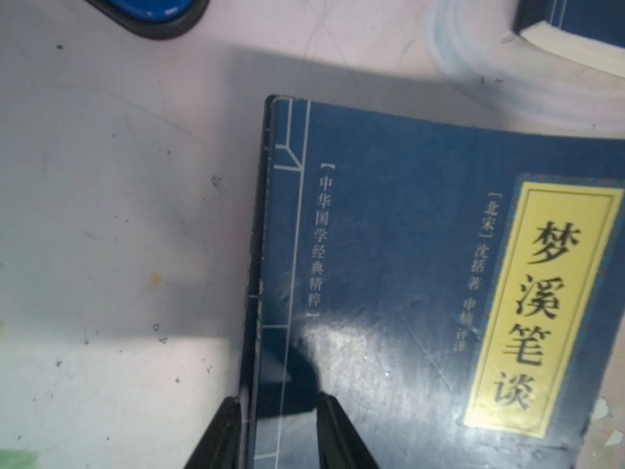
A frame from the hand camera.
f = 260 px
If air were blown at the book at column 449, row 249 from the photo's middle outward, which way would the book be pushed, left or right?
right
If the arm jogs its gripper a bit to the left in the camera image, does that move it away from or toward the book?
away from
